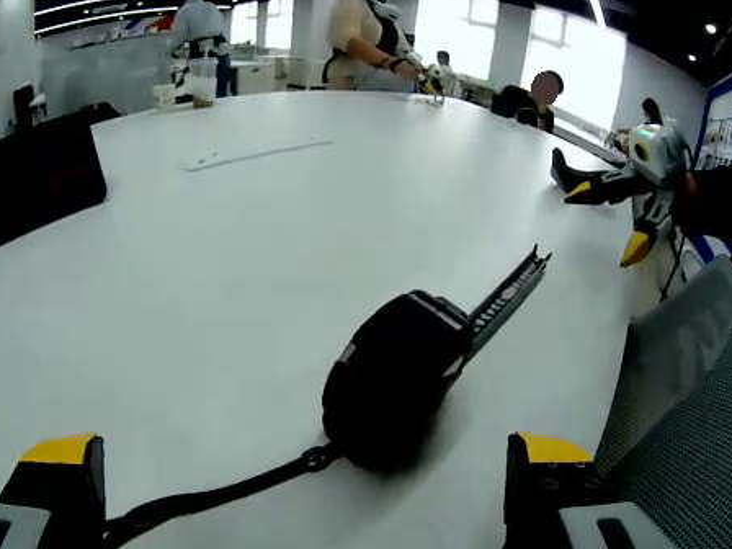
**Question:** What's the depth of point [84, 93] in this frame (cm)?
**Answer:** Seen from the camera, point [84, 93] lies at a depth of 66.9 cm.

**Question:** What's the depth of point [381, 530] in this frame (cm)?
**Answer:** Seen from the camera, point [381, 530] lies at a depth of 15.2 cm.

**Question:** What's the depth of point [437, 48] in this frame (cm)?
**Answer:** Seen from the camera, point [437, 48] lies at a depth of 493.9 cm.

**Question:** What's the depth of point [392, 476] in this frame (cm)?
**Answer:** Seen from the camera, point [392, 476] lies at a depth of 17.9 cm.

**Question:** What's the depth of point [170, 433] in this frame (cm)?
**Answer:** Seen from the camera, point [170, 433] lies at a depth of 16.7 cm.

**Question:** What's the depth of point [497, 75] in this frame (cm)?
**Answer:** Seen from the camera, point [497, 75] lies at a depth of 453.1 cm.

